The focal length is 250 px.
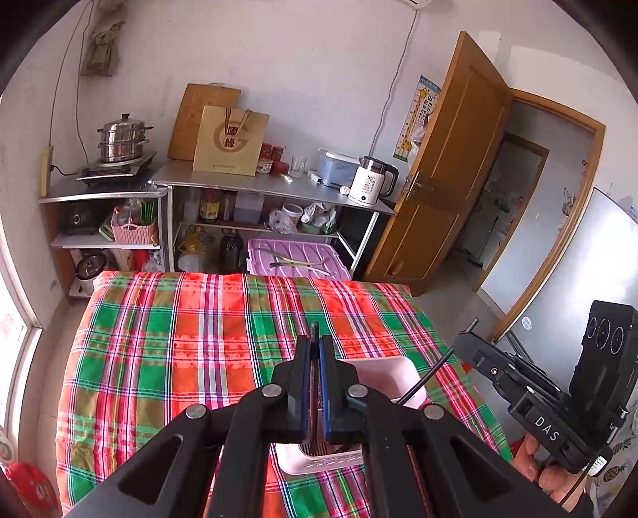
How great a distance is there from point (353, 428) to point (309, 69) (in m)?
1.550

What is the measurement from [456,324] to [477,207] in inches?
79.78

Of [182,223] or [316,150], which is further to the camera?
[316,150]

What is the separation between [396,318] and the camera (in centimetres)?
56.0

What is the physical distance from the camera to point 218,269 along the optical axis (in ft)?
4.921

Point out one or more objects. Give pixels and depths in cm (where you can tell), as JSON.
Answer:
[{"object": "plaid-covered table", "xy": [180, 339], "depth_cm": 35.0}, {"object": "wooden door", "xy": [450, 159], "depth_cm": 116.7}, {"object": "purple bin", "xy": [295, 259], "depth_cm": 134.7}, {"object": "thin dark chopstick", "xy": [315, 330]}, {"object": "kettle", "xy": [371, 179], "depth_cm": 109.4}, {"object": "steamer pot", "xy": [121, 137]}]

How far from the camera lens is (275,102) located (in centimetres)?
109.5

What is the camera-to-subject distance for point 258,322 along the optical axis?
436 mm

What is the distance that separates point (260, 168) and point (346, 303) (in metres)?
0.954

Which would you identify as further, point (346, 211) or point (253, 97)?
point (346, 211)

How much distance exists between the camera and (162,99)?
0.852 m

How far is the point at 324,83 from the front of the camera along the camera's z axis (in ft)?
3.554

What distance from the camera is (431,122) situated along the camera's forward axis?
0.981 metres

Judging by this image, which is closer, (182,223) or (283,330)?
(283,330)

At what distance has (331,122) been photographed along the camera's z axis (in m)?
1.256

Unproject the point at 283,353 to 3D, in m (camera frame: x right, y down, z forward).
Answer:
(-0.054, 0.125, 0.395)

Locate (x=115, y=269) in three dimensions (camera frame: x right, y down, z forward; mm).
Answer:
(-1190, -57, 1093)

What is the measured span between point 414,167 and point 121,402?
56.58 inches
